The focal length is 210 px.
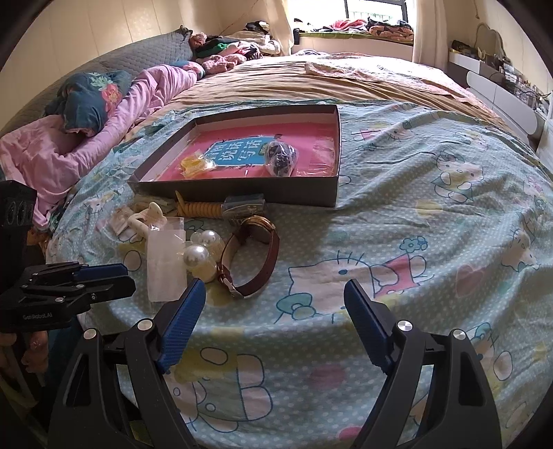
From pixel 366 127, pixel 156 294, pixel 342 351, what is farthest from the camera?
pixel 366 127

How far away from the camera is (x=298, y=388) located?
108mm

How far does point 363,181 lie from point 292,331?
0.615ft

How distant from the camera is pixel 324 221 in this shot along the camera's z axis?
20.4 cm

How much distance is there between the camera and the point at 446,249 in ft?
0.494

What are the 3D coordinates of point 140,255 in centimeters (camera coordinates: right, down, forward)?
(-15.2, 3.2, 20.6)

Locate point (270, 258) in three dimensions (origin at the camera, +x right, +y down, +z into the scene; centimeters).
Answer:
(-0.3, 2.4, 16.7)

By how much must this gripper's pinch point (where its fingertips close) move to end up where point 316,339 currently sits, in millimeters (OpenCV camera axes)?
(26, 36, -8)

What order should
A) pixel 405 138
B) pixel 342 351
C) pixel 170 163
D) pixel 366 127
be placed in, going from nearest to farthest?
pixel 342 351 → pixel 405 138 → pixel 366 127 → pixel 170 163

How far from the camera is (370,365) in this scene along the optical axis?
10.8 cm

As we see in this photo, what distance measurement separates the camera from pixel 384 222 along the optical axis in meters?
0.189

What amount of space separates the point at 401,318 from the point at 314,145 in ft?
0.846

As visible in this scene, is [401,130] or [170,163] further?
[170,163]

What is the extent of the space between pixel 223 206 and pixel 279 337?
0.430 feet

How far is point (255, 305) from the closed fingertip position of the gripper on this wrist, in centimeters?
4.0

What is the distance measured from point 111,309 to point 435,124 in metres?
0.598

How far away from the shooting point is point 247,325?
0.478ft

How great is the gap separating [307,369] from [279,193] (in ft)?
0.525

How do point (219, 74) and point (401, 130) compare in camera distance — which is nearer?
point (401, 130)

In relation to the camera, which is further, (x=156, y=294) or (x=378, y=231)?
(x=378, y=231)

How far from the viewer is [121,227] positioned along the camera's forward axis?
9.48 inches

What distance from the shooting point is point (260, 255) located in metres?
0.190

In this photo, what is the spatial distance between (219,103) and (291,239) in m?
0.581

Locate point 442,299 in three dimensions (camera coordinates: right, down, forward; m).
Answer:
(0.128, 0.056, 0.117)

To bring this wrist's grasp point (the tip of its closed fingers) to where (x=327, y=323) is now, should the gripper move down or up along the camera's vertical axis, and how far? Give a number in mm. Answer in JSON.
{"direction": "down", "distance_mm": 24}

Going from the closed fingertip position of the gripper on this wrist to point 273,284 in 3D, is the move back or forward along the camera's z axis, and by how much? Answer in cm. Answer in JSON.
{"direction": "forward", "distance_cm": 3.7}

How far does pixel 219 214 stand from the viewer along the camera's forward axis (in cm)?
22.4
